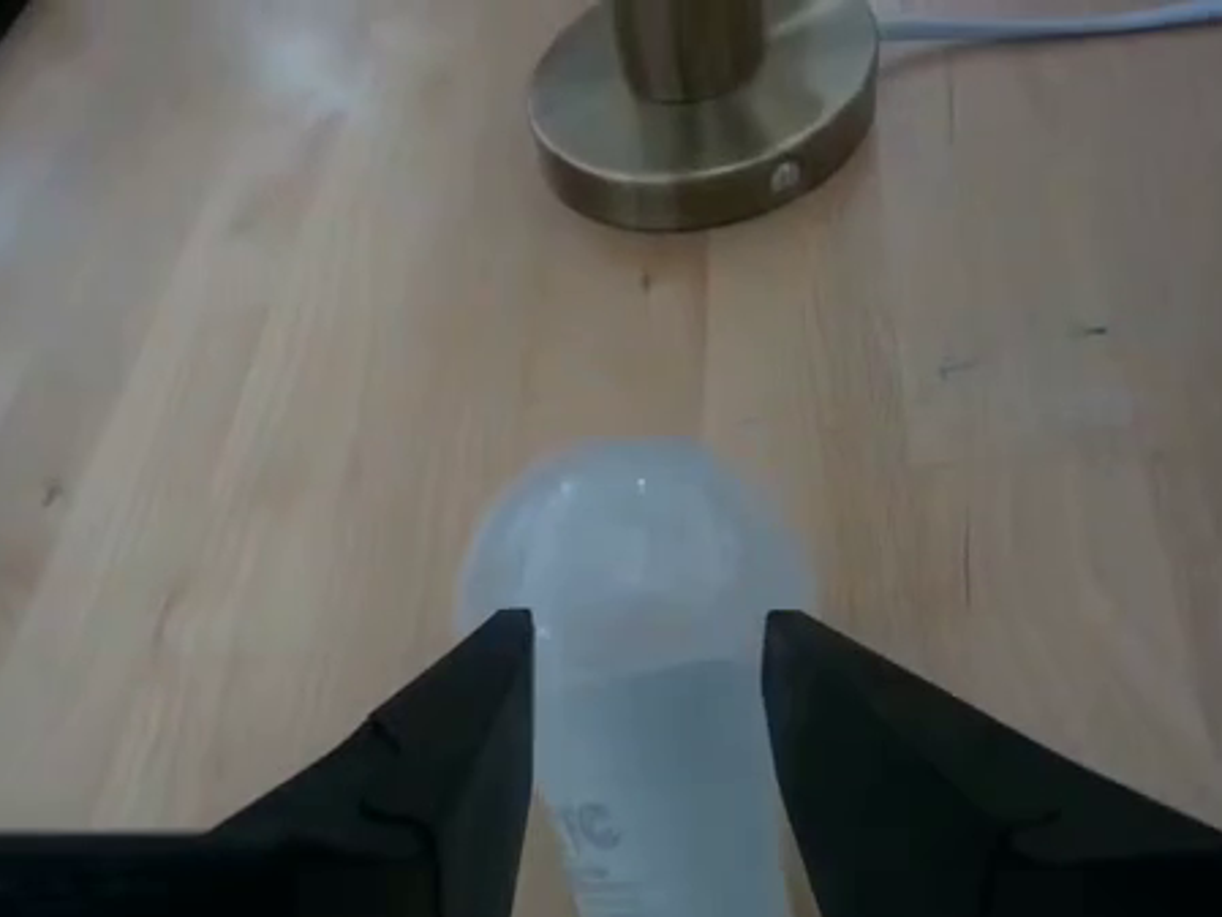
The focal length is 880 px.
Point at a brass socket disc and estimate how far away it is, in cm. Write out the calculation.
Location: (654, 164)
Endpoints: (531, 118), (872, 113)
Span in the image = sqrt((872 - 531)^2 + (118 - 113)^2) = 341 px
Actual span: about 9.9 cm
Distance from the camera = focal length * actual span / span in the image = 880 * 9.9 / 341 = 25.5 cm
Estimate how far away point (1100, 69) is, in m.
0.24
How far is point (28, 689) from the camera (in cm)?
22.6
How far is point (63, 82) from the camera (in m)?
0.39
